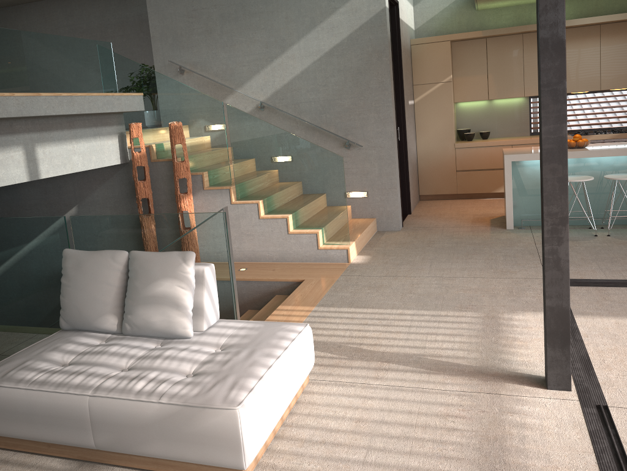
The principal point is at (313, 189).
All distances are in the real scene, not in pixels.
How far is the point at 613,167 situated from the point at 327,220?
11.0ft

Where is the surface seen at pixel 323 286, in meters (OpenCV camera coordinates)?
(0.09, 0.89, 5.01)

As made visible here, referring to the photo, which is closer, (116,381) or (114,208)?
(116,381)

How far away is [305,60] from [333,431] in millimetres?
5069

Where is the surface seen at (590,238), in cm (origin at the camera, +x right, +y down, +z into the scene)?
(299, 52, 584)

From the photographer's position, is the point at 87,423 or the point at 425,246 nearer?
the point at 87,423

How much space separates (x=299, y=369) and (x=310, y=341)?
0.78 feet

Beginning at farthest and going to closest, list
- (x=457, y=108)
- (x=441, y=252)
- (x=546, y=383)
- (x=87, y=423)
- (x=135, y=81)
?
(x=457, y=108), (x=135, y=81), (x=441, y=252), (x=546, y=383), (x=87, y=423)

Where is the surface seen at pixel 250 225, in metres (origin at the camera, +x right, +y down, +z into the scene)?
(-0.70, 0.39, 5.98)

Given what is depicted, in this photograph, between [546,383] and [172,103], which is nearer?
[546,383]

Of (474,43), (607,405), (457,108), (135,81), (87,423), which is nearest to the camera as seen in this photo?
(87,423)

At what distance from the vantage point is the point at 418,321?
405 cm

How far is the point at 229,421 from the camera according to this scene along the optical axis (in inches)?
91.6

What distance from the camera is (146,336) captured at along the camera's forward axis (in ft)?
10.5

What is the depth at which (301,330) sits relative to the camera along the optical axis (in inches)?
122

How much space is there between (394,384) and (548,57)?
199cm

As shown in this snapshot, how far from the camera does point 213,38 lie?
286 inches

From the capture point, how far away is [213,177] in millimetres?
6118

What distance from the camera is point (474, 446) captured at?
100 inches

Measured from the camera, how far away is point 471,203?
8276 millimetres

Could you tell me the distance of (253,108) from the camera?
23.8 feet

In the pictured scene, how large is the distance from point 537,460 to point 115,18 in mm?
10668

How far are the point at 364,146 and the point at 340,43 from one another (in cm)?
131
